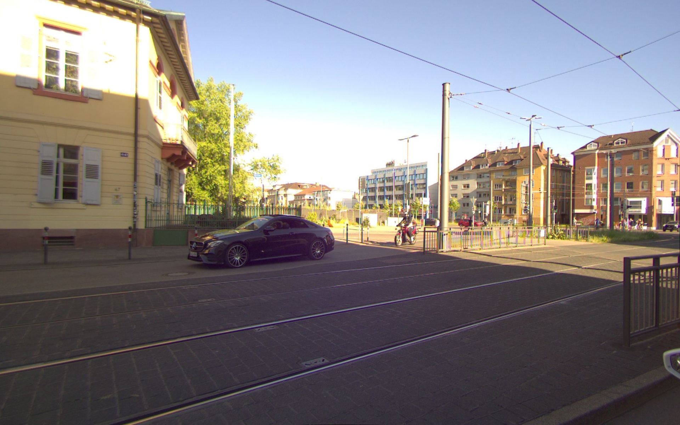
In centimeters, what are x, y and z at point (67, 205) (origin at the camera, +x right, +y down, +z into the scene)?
(-1001, -32, 1266)

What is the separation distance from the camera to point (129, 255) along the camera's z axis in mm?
10997

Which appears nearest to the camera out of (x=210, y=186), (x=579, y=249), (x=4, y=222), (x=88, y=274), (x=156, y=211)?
(x=88, y=274)

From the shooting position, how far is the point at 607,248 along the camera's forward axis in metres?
15.8

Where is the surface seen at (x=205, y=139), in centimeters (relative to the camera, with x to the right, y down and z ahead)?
(-1976, -1046, 5018)

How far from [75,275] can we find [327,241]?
6.87m

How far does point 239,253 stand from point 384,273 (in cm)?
412

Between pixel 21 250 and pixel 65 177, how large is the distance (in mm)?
5773

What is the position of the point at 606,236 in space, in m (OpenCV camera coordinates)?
(17.14, 1.34, 22.65)

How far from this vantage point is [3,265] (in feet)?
29.2

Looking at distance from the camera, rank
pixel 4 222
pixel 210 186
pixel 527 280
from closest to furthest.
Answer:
pixel 527 280 → pixel 4 222 → pixel 210 186

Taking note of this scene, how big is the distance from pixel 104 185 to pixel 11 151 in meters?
2.79

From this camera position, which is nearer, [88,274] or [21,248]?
[88,274]

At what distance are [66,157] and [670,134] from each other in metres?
97.4

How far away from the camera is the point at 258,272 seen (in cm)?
798

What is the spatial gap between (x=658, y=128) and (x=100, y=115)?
317ft

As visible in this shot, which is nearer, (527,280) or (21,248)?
(527,280)

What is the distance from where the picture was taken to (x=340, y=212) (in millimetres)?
53441

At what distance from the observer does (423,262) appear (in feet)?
33.7

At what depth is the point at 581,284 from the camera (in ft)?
23.8

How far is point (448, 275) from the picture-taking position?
310 inches

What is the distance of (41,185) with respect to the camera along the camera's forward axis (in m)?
12.2
